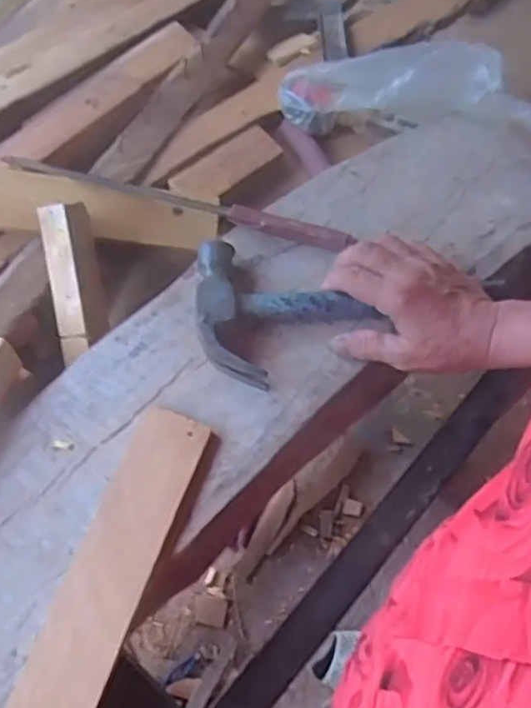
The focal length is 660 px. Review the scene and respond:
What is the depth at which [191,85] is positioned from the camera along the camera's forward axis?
2.187 feet

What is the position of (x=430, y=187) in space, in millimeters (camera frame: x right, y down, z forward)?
(142, -144, 570)

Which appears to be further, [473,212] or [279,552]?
[279,552]

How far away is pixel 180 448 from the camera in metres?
0.456

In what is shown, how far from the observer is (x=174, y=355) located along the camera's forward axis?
0.501 metres

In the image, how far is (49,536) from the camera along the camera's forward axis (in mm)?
443

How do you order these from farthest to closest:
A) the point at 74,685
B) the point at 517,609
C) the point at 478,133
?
1. the point at 478,133
2. the point at 74,685
3. the point at 517,609

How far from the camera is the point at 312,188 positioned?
0.570 m

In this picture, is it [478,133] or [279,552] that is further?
[279,552]

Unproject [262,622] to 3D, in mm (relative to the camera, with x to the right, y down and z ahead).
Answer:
(-6, 463, 1131)

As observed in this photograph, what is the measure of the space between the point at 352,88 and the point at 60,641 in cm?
52.7

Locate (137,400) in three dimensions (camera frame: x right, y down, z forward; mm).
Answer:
(-95, 35, 486)

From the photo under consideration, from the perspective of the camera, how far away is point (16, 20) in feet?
2.302

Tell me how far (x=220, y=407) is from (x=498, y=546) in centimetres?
27.3

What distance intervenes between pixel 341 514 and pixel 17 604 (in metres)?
0.856

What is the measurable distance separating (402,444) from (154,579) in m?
0.877

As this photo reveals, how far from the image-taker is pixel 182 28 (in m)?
0.692

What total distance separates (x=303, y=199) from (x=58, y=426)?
10.74 inches

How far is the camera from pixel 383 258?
0.474m

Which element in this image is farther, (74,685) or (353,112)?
(353,112)

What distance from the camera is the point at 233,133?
0.648 m

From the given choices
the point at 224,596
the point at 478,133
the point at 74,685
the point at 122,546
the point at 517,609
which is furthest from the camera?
the point at 224,596

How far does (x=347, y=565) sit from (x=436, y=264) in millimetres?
240
